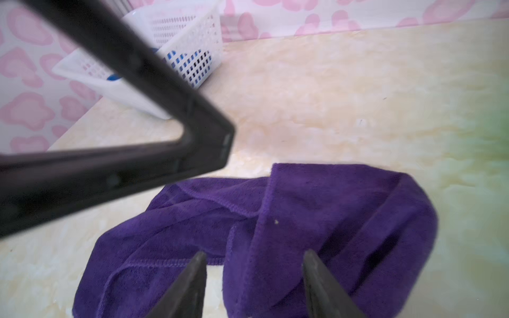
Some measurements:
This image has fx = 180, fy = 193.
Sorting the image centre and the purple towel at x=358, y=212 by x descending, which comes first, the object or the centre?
The object
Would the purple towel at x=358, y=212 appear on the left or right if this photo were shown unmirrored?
Right
